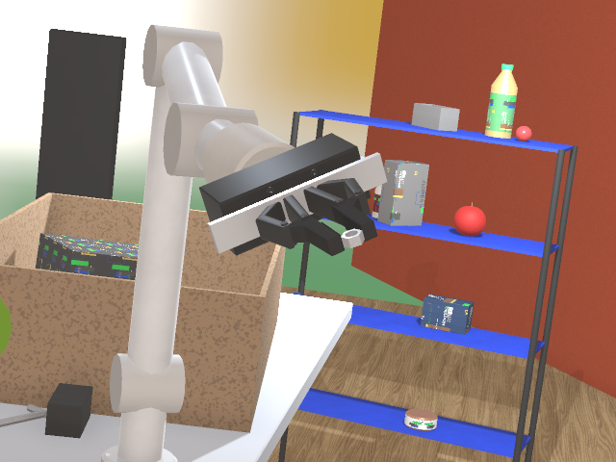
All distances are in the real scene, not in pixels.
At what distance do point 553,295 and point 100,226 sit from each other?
1.59 meters

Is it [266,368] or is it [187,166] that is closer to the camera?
[187,166]

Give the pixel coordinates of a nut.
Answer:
(352, 238)

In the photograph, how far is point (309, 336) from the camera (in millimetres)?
2097

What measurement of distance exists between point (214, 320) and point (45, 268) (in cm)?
43.4

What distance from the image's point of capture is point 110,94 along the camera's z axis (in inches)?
176.72

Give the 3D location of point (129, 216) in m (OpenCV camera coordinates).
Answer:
(-0.295, -0.025, 2.150)

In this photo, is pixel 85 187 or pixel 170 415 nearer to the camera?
pixel 170 415

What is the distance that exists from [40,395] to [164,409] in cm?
30.4

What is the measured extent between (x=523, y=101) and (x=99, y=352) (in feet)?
13.93

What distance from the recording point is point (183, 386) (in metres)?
1.33

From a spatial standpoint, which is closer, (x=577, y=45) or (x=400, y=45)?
(x=577, y=45)

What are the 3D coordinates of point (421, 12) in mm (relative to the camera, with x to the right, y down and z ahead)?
(558, -1080, 6426)

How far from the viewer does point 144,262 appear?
51.42 inches

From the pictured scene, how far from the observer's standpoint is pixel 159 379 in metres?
1.33

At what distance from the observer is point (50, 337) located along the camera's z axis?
62.02 inches

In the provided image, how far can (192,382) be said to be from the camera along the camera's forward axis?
1.58 meters

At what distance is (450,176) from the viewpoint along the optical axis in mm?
6114
